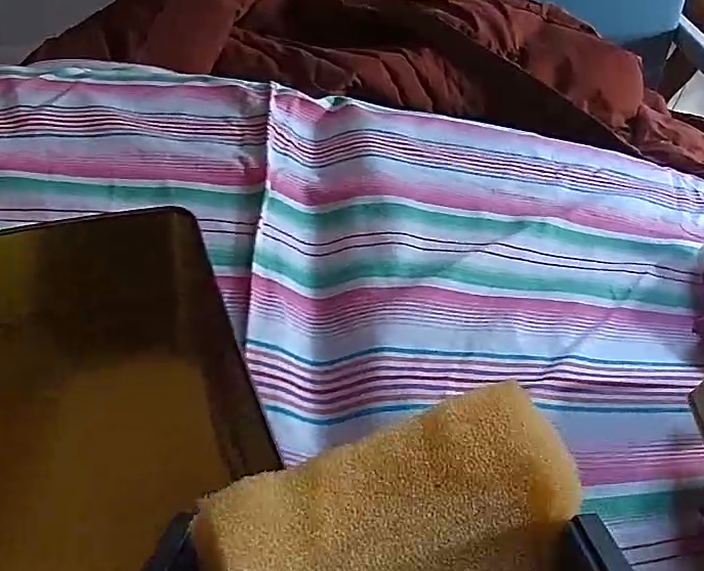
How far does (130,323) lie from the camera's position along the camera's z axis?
0.856 ft

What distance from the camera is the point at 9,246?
223 millimetres

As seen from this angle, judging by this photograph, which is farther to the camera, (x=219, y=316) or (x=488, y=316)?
(x=488, y=316)

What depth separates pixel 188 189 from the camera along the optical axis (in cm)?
32.9

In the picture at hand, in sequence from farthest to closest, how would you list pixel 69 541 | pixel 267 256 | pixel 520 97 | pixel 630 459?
1. pixel 520 97
2. pixel 267 256
3. pixel 630 459
4. pixel 69 541

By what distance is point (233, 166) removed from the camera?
1.146 ft

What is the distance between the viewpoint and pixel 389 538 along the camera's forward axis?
9.9cm

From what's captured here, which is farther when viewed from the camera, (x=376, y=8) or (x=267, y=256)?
(x=376, y=8)

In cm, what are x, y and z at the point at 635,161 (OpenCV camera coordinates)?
(22.9, -10.6, 47.2)

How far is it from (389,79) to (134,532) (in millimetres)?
411

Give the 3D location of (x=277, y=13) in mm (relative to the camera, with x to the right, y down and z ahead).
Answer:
(-70, -250, 538)

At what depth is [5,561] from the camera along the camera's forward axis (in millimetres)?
182

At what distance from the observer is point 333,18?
1.757 ft

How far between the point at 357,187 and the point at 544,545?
0.28 metres

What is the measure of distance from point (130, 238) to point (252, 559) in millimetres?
179

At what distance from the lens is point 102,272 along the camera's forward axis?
9.77 inches

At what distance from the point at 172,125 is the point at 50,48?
0.727 feet

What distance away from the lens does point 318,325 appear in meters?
0.30

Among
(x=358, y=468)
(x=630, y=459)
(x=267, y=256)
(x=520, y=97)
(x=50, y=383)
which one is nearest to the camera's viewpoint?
(x=358, y=468)

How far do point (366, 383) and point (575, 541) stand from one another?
0.17 m

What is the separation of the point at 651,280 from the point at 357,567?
330mm

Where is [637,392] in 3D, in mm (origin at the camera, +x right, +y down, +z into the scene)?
(145, 52, 294)
